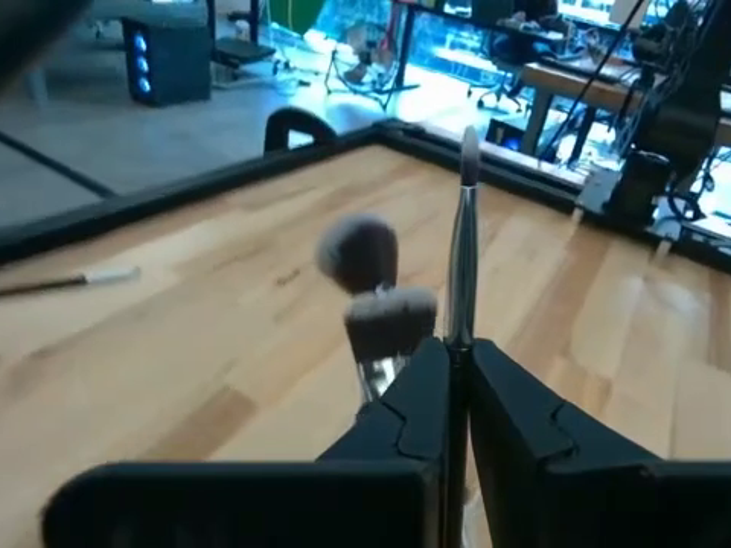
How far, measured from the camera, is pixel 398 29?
3.90 m

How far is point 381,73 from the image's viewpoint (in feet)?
13.16

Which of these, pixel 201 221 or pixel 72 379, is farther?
pixel 201 221

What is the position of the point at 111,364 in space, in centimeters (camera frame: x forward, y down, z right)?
(31.0, 5.4, -15.1)

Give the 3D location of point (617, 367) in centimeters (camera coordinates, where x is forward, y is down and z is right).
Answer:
(36.6, 7.3, 19.7)

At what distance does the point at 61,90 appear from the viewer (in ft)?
10.51

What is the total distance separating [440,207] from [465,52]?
12.028ft

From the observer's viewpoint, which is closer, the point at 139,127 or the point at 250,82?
the point at 139,127

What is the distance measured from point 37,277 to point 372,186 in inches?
13.69

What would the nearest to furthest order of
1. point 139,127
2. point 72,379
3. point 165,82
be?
point 72,379 → point 139,127 → point 165,82

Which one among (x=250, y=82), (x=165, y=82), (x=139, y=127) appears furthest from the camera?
(x=250, y=82)

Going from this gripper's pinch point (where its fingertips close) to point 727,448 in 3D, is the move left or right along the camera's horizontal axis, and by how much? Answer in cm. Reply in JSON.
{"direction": "right", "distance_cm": 22.4}

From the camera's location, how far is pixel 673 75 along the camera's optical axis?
0.48m

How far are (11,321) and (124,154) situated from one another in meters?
2.51

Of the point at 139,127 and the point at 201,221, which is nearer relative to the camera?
the point at 201,221

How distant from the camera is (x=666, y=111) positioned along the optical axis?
0.50 m

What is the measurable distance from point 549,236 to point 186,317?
0.39 m

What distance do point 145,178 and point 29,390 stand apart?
2295mm

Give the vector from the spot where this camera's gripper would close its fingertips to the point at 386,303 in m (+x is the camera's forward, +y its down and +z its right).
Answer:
(0.100, -0.008, -0.012)

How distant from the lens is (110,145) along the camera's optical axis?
8.669 feet

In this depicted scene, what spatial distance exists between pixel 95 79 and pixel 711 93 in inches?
151.59

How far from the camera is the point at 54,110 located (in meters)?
2.93

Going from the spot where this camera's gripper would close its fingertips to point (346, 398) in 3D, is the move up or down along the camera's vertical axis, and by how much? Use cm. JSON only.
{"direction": "down", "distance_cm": 5.7}

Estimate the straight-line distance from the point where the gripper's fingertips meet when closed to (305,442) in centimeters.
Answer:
19.3

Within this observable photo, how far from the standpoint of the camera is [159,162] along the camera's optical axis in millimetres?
2553

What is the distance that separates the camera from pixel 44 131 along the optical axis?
104.93 inches

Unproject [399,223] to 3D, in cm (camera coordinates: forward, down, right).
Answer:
(52.3, -5.4, 3.8)
